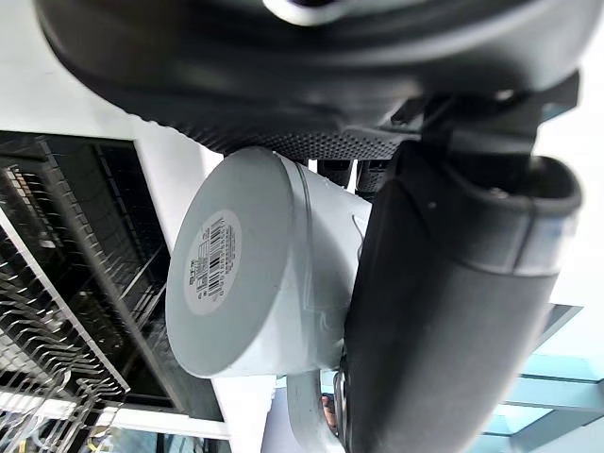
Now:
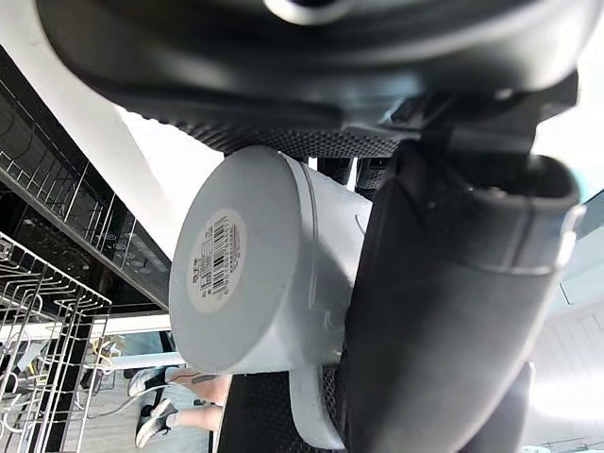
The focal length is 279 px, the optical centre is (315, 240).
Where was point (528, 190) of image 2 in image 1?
on the gripper
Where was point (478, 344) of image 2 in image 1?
moved
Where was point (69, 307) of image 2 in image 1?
[89, 388]
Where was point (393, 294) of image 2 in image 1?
on the gripper
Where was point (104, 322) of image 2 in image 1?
[114, 411]
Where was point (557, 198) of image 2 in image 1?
on the gripper
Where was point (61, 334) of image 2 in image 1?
[71, 417]
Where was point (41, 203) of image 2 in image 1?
[104, 279]
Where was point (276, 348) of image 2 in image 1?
moved
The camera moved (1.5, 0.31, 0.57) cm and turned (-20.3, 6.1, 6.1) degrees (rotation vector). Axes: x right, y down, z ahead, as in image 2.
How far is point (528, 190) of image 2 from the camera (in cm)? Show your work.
In image 1: it moves with the camera, so can't triangulate
Estimated depth ≈ 4.7 cm
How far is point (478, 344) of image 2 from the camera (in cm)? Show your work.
In image 1: it moved, so can't triangulate
Estimated depth ≈ 5.3 cm
